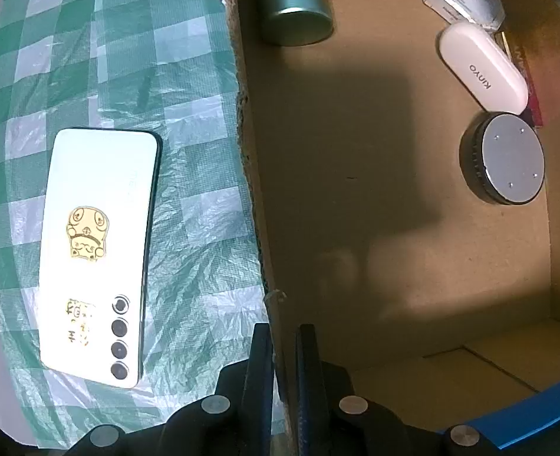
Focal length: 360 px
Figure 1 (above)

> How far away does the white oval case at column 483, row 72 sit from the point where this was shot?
7.5 inches
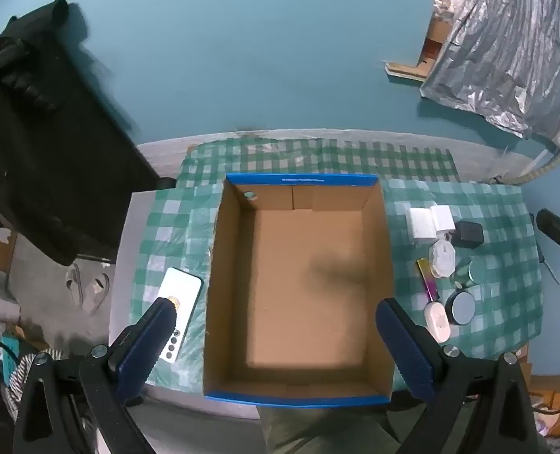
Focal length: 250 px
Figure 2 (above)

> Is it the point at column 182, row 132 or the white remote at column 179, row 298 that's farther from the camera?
the point at column 182, row 132
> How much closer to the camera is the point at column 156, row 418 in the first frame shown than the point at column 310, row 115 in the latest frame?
23.8 inches
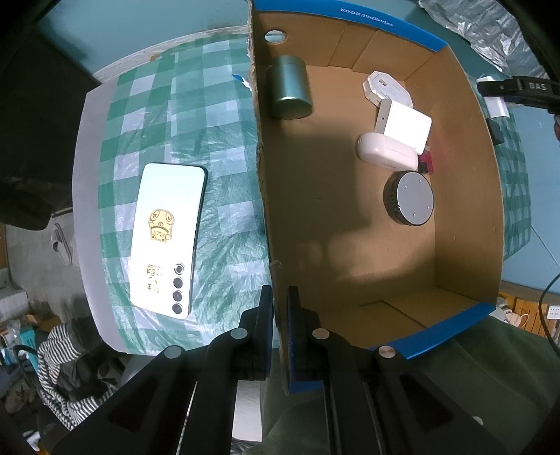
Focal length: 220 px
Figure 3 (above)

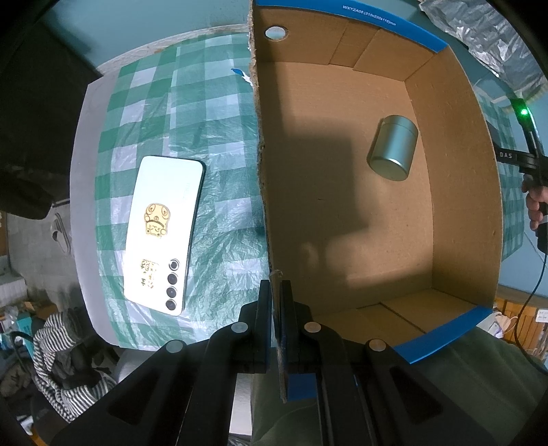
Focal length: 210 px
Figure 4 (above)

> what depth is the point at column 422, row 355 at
3.9 inches
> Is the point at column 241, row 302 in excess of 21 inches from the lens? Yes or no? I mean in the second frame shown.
no
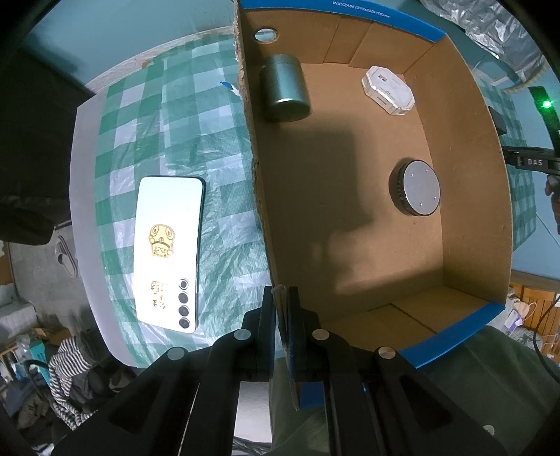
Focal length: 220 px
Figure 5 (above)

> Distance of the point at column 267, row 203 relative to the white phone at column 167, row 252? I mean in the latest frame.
4.4 inches
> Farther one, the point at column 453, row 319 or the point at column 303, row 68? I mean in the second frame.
the point at column 303, row 68
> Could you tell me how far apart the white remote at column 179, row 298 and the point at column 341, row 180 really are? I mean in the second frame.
12.7 inches
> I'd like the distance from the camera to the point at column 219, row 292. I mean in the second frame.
12.3 inches
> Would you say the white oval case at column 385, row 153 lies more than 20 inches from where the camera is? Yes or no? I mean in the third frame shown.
no
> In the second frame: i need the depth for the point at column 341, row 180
13.2 inches
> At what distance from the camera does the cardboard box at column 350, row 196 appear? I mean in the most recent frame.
8.1 inches
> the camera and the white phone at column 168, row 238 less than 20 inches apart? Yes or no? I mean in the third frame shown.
yes
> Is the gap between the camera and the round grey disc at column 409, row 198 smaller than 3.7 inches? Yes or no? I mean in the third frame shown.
no
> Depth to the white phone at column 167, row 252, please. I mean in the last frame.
7.6 inches
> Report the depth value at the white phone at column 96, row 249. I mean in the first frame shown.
7.9 inches
